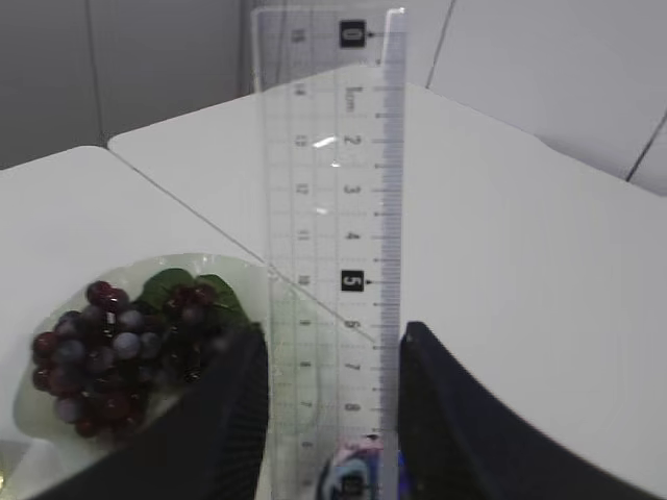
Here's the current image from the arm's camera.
I want to know the distance between the gripper fingertips and the scissors at (349,470).
A) 31 mm B) 88 mm C) 62 mm D) 43 mm
A
How far is the ruler at (331,240) from the end effector fingertips?
A) 14 mm B) 26 mm
B
